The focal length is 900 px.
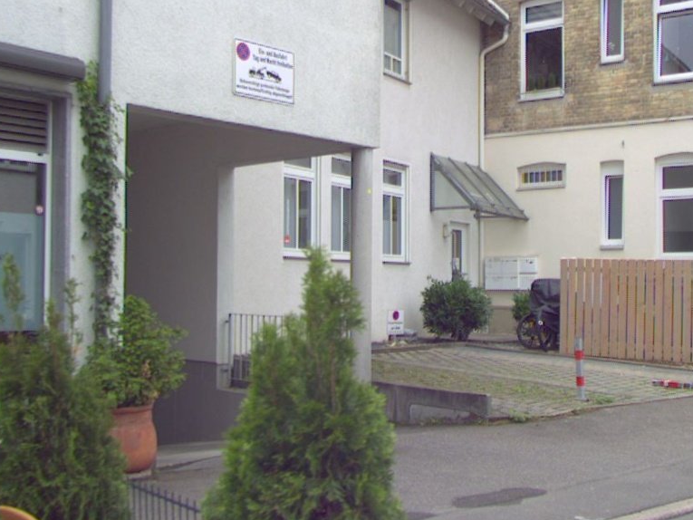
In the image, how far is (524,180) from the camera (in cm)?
1869

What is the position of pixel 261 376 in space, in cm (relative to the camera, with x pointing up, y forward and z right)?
(-140, 1125, -106)

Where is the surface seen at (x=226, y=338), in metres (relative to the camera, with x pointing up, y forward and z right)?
(-0.97, 11.54, -1.53)

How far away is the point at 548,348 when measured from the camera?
14.8 meters

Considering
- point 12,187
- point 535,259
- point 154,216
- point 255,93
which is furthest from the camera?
point 535,259

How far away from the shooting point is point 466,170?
1760cm

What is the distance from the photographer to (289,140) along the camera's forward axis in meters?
10.6

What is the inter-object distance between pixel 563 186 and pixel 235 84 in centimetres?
1106

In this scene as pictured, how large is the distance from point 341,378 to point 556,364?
152 inches

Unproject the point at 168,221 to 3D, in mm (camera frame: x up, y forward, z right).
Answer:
(502, 12229, -2417)

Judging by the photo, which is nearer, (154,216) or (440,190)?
(154,216)

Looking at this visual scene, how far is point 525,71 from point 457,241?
12.1 feet

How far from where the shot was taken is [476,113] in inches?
744

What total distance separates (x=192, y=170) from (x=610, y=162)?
9.31 metres

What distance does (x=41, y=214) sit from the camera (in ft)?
24.3

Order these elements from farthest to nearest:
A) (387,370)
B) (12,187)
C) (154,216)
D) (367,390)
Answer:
(154,216) > (387,370) > (367,390) > (12,187)

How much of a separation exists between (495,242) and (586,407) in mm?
9949

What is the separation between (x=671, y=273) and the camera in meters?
13.5

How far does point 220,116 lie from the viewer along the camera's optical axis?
834 cm

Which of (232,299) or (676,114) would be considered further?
(676,114)

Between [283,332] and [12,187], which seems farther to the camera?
[283,332]

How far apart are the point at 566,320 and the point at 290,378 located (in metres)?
5.51

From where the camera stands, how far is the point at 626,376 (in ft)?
38.5
